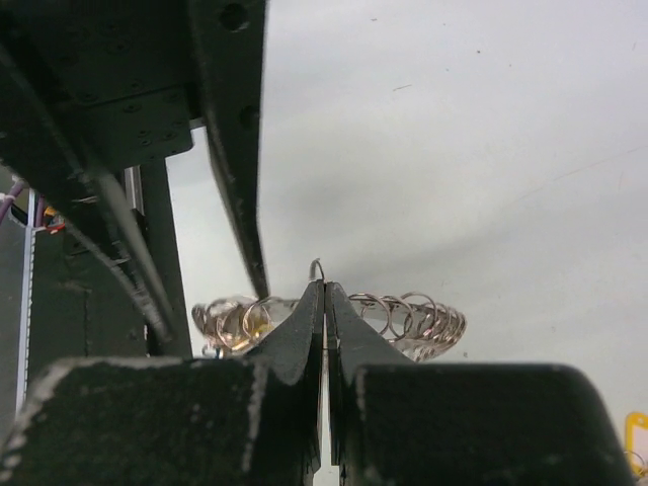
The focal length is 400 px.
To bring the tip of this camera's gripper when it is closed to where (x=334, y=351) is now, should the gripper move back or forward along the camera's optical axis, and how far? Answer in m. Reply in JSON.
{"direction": "back", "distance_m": 0.066}

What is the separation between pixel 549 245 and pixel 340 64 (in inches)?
13.62

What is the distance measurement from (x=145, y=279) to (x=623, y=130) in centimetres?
53.6

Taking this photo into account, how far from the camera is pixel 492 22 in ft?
1.789

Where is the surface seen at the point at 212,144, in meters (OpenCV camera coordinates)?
(-0.044, -0.038, 0.149)

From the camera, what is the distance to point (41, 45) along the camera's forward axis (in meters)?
0.112

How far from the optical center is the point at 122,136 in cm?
15.8

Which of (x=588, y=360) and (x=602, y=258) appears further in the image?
(x=602, y=258)

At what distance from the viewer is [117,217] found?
0.141 metres

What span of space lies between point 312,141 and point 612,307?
0.360 m

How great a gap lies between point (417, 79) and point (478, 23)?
5.41 inches

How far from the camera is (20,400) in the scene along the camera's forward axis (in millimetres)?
371

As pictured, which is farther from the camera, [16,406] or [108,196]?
[16,406]

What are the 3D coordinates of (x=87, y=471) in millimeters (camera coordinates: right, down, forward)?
(-18, 17, 29)

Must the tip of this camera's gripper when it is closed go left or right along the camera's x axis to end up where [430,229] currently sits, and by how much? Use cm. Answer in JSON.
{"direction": "right", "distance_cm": 11.0}

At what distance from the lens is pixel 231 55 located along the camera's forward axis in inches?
4.81

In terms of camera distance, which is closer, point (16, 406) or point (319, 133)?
point (16, 406)

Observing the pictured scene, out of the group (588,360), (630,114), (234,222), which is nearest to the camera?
(234,222)

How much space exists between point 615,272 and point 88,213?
446 mm

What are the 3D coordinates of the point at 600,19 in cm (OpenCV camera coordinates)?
(37.0, -30.7, 53.3)

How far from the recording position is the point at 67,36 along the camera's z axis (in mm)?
113

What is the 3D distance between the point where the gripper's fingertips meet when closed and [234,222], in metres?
0.047

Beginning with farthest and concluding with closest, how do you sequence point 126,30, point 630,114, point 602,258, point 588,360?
1. point 630,114
2. point 602,258
3. point 588,360
4. point 126,30

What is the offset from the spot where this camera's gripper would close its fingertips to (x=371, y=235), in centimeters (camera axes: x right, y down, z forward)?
(4.6, -2.8, 27.3)

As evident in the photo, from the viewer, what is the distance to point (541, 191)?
0.431 m

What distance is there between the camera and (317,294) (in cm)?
12.8

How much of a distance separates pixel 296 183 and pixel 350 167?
0.066 m
